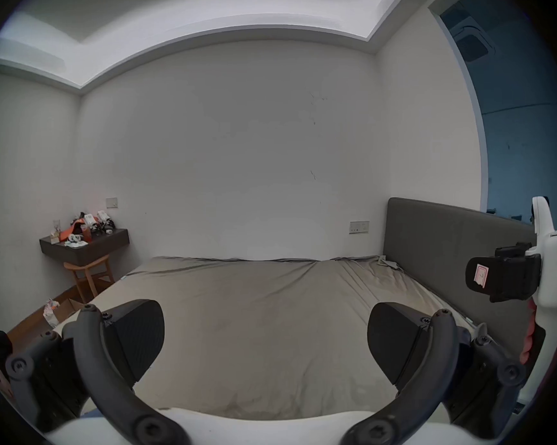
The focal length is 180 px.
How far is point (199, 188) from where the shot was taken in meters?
1.26

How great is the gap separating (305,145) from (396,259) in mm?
1097

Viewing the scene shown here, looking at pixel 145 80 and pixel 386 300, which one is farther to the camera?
pixel 145 80

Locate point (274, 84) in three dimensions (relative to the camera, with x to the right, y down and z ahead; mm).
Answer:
(-17, -1046, 1124)

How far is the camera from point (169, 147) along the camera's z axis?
117.5 cm

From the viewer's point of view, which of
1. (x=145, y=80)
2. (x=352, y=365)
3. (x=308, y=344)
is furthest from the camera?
(x=145, y=80)

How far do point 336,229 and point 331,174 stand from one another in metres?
0.42

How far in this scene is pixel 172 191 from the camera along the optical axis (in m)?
1.25

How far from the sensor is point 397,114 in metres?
1.08

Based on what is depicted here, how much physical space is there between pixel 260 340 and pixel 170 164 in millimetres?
1330

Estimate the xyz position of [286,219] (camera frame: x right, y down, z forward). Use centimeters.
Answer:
(5.7, -2.5, 134.2)

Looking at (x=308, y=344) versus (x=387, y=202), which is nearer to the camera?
(x=308, y=344)

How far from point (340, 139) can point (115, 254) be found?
7.603 ft

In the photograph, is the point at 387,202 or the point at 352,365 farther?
the point at 387,202

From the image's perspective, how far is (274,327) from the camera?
696 millimetres

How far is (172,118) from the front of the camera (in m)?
1.13

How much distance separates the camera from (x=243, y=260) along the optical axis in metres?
1.39

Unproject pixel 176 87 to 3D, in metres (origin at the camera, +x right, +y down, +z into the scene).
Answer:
(-0.820, -1.108, 1.065)

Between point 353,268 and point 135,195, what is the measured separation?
1.85 metres

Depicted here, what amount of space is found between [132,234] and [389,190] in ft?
7.46

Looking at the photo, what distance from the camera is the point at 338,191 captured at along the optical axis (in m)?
1.32

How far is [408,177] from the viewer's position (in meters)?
1.11

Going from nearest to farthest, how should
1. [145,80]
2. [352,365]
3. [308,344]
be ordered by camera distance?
1. [352,365]
2. [308,344]
3. [145,80]
